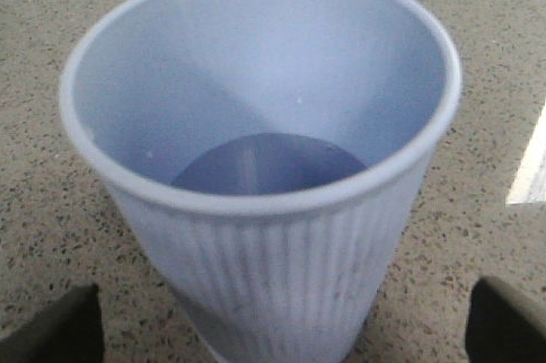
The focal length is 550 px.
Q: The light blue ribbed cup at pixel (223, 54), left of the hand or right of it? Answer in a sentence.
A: Measured against the claw, the light blue ribbed cup at pixel (223, 54) lies left.
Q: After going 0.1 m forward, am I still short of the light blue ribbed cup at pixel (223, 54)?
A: no
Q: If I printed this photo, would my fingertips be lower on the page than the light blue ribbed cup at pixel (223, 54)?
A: Yes.
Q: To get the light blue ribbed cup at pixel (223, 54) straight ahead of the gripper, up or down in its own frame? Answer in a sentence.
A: In the gripper's frame, pointing straight at the light blue ribbed cup at pixel (223, 54) requires the gripper to move up.
